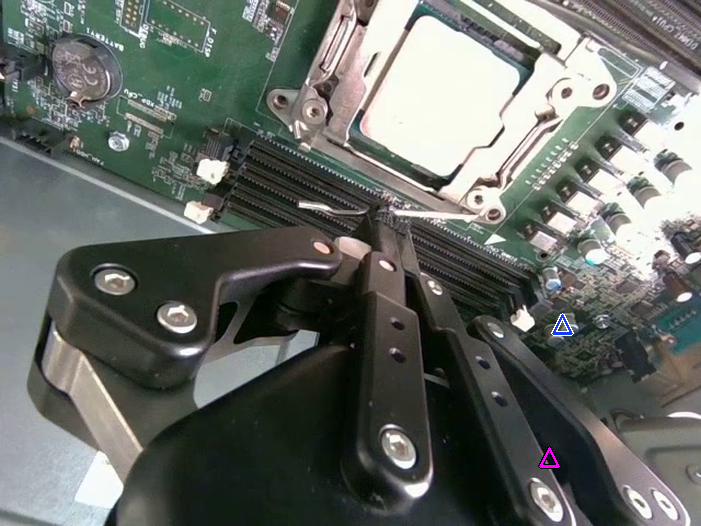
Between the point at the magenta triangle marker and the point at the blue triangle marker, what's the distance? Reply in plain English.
My estimate is 125 mm.
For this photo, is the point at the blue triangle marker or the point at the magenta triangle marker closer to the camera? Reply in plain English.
The point at the magenta triangle marker is in front.
